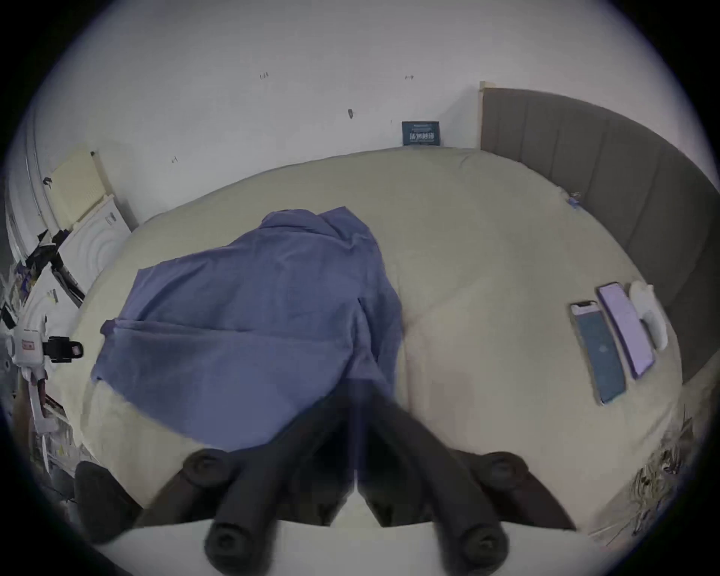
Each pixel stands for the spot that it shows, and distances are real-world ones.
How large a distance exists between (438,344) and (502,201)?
36.3 cm

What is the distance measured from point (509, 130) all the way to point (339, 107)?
690 millimetres

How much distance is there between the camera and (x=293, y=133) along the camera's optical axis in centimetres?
76.5

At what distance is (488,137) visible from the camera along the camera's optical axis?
636mm

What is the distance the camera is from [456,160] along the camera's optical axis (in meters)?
0.586

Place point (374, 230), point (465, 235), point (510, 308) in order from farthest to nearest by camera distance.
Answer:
point (374, 230) > point (465, 235) > point (510, 308)

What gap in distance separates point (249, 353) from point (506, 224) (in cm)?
43.7

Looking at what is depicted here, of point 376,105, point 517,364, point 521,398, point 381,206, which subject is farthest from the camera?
point 376,105

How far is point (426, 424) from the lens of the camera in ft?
0.533

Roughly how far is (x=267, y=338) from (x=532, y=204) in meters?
0.547

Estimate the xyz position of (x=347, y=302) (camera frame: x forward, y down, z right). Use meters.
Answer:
(0.219, 0.015, -0.013)

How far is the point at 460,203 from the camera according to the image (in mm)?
383

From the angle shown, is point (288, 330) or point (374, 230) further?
point (374, 230)

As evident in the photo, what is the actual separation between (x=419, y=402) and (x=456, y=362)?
2.21 inches

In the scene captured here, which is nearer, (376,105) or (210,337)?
(210,337)

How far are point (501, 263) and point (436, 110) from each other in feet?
2.930

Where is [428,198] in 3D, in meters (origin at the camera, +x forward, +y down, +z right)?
(0.415, -0.193, 0.145)

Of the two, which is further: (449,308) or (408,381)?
(449,308)

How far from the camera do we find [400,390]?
187 millimetres

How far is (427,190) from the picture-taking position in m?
0.441

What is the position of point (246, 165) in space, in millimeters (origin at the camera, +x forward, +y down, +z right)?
(840, -603, -562)

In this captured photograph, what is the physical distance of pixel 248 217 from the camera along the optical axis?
49.6 centimetres

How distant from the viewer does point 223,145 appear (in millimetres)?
744
